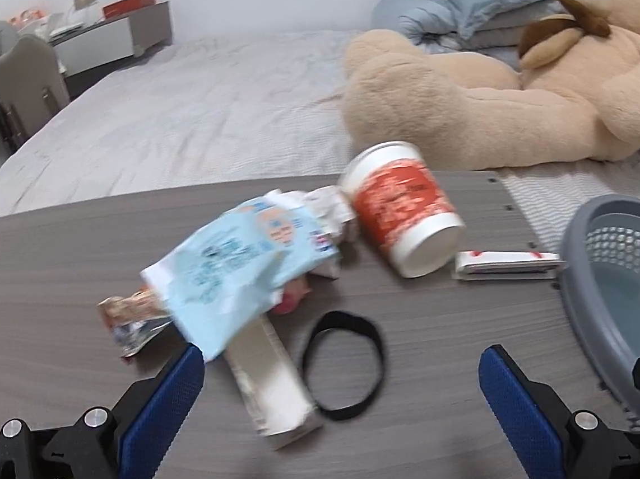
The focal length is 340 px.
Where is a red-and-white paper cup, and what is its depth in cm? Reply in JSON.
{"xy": [402, 207], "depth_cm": 21.7}
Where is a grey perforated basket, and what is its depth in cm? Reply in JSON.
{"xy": [626, 296], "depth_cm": 33.4}
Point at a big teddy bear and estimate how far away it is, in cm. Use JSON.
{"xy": [589, 94], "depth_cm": 51.9}
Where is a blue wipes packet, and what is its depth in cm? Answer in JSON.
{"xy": [228, 273], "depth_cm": 16.1}
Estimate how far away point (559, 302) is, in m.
0.225
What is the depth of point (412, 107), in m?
0.386
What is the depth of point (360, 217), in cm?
24.9
